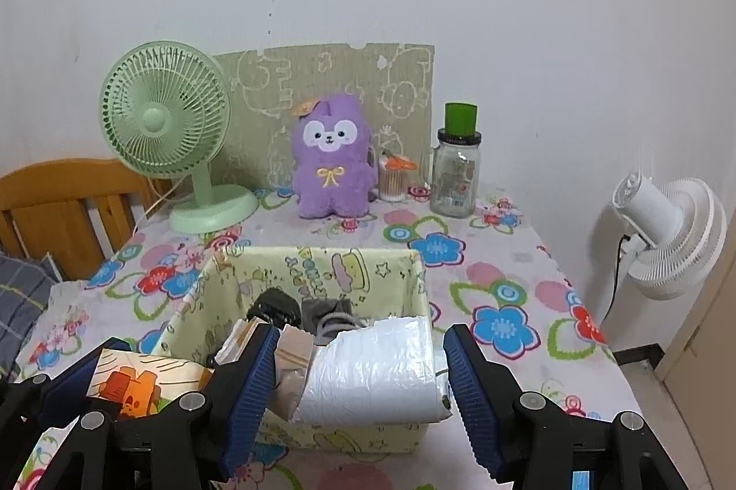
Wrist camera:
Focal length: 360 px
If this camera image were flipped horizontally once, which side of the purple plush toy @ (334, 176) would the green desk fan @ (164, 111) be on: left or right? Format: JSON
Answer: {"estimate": "right"}
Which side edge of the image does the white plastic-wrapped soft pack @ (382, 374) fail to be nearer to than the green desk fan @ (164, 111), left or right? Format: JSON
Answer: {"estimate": "left"}
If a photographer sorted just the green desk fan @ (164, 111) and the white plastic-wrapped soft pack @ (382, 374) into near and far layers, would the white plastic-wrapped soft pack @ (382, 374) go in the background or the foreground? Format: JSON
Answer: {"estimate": "the foreground"}
